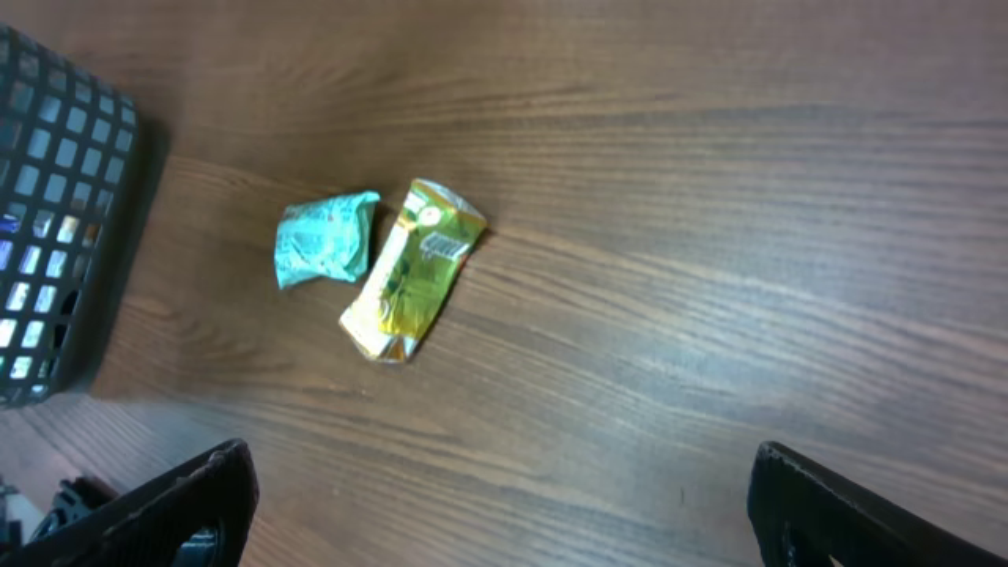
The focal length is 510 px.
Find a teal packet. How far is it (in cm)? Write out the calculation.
Position in the image: (323, 233)
Edges: (323, 201), (331, 277)
Size in the image = √((331 - 323)² + (277 - 201)²) = 76 px
Actual size ≈ 6.5 cm
Distance = focal length × actual size / size in the image = 510 × 6.5 / 76 = 43.6 cm
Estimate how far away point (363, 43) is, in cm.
50.4
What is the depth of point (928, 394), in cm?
27.6
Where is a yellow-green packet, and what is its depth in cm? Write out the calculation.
Position in the image: (386, 320)
Edges: (366, 355), (454, 194)
Size in the image = √((454 - 366)² + (355 - 194)²) = 183 px
Actual size ≈ 13.3 cm
Distance = focal length × actual size / size in the image = 510 × 13.3 / 183 = 37.1 cm
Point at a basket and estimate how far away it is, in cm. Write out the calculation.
Position in the image: (79, 147)
Edges: (83, 70), (83, 386)
Size in the image = 386 - 70 = 316 px
Actual size ≈ 35.3 cm
Distance = focal length × actual size / size in the image = 510 × 35.3 / 316 = 57.0 cm
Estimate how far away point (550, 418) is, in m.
0.358
